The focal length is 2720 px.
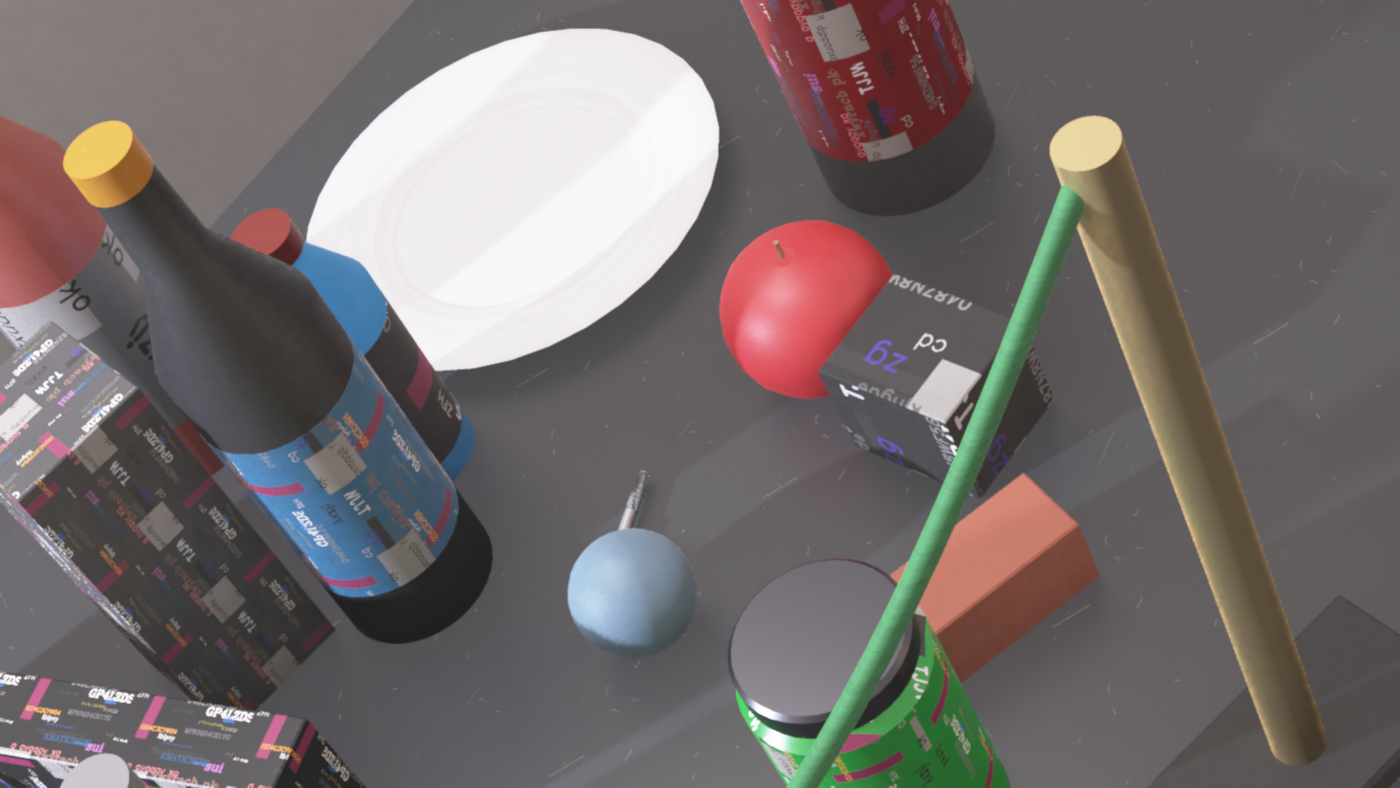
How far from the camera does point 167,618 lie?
1200 millimetres

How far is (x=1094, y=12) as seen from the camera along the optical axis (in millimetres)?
1350

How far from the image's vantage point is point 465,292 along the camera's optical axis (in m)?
1.378

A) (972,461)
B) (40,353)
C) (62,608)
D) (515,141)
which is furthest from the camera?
(515,141)

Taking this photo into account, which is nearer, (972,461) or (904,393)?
(972,461)

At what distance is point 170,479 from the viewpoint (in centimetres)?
116.9

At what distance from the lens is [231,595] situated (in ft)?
4.003

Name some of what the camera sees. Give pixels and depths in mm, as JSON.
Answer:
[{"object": "box", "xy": [146, 527], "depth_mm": 1171}, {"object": "block", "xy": [1004, 574], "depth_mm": 1112}]

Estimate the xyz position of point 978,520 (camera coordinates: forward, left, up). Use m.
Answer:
(1.133, -0.116, -0.053)

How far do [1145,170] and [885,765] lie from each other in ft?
1.280

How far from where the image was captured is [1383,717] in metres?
1.040

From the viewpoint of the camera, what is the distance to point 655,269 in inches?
52.19

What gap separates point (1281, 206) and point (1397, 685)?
27.1 cm

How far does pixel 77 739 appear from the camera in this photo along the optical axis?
46.09 inches

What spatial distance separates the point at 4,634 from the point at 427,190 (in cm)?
31.5

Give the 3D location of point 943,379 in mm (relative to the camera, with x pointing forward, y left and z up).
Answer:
(1163, -104, 6)

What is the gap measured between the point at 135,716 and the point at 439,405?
0.215m

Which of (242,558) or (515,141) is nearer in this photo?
(242,558)
